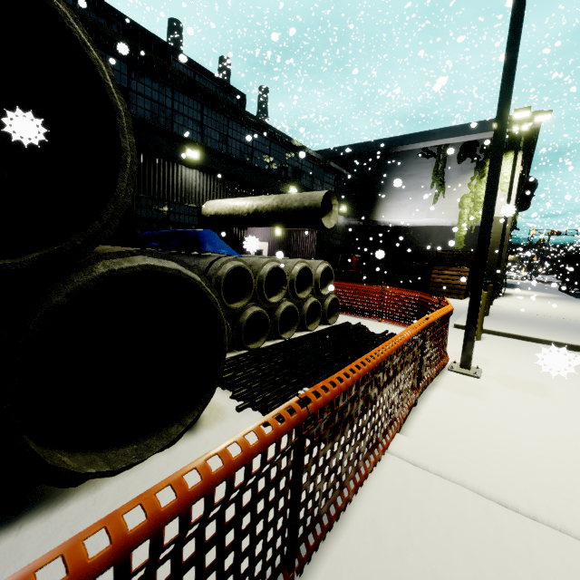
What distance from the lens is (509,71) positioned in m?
4.82

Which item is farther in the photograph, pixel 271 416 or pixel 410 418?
pixel 410 418

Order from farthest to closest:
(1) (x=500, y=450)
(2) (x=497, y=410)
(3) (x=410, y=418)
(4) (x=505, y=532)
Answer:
(2) (x=497, y=410)
(3) (x=410, y=418)
(1) (x=500, y=450)
(4) (x=505, y=532)

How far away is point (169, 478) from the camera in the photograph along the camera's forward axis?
96cm

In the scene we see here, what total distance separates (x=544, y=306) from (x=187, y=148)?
18323 mm

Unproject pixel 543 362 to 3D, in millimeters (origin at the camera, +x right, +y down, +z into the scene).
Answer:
(1359, 386, 1556)

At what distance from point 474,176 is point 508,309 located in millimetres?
10290

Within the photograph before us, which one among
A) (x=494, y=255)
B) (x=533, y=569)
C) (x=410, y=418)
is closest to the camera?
(x=533, y=569)

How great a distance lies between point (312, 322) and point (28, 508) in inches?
253

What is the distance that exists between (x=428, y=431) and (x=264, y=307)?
147 inches

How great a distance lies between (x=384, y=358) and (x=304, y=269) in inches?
198

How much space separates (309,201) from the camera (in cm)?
832

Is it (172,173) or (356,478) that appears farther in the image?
(172,173)

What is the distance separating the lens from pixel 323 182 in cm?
1806

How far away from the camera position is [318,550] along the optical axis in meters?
1.83

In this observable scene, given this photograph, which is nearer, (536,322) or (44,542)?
(44,542)

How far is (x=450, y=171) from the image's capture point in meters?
19.7

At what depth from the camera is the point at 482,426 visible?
364 cm

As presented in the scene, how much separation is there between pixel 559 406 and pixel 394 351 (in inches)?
144

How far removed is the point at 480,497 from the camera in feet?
7.69

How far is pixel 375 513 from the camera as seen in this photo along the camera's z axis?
7.00 ft

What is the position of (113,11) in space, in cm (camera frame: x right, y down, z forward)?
(-645, -1019, 1061)

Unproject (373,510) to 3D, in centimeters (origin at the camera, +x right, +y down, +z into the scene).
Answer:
(62, 164, 215)
